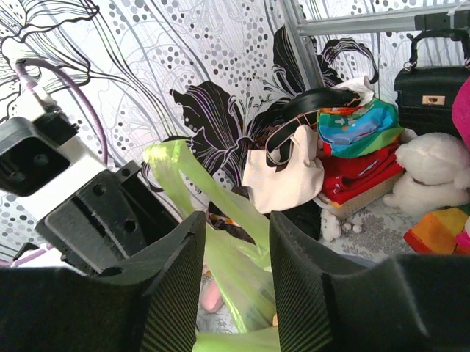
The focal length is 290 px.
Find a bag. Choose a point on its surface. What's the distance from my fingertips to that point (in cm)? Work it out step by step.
Where the fingertips would meet: at (236, 215), depth ≈ 14.9 cm
Bag: at (428, 89), depth ≈ 54.6 cm
Ahead = object depth - fingertip depth = 54.6 - 14.9 = 39.7 cm
Right of the fingertips ≈ 37.3 cm
Down from the fingertips ≈ -19.4 cm
Distance = sqrt(ahead^2 + right^2 + down^2) = sqrt(39.7^2 + 37.3^2 + (-19.4)^2) = 57.8 cm
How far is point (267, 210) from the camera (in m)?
0.840
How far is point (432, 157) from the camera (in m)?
0.562
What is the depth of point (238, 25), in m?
0.770
